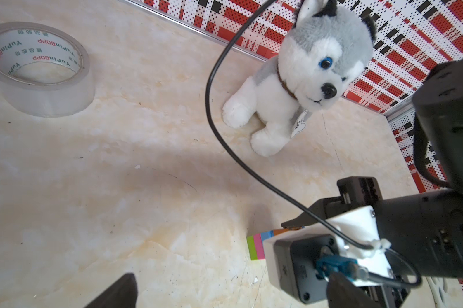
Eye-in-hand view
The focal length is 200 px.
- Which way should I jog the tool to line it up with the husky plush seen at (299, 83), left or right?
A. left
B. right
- B. right
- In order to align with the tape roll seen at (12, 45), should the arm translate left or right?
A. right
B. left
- B. left
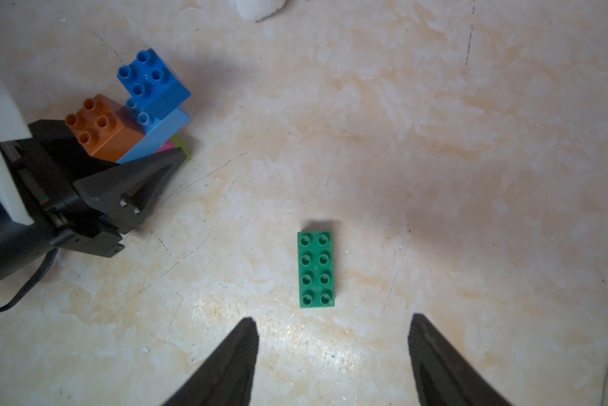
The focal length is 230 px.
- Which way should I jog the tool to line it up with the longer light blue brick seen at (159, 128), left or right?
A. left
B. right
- A. left
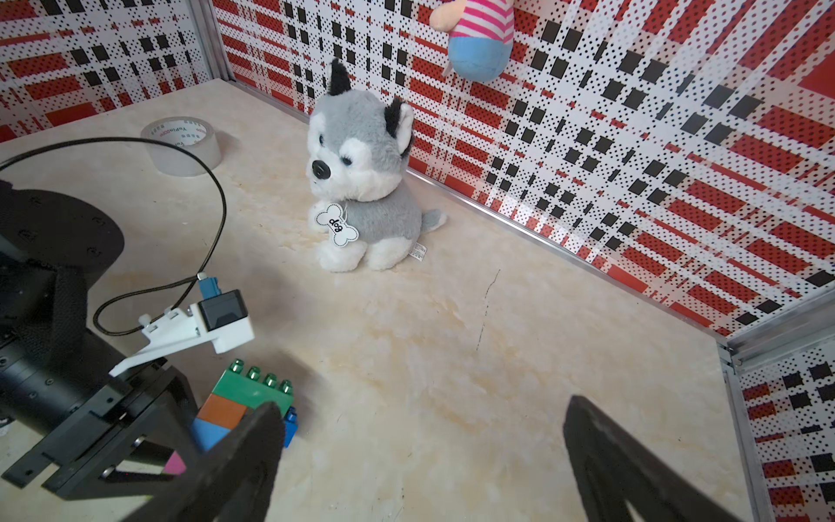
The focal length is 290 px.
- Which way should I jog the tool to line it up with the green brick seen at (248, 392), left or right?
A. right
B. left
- B. left
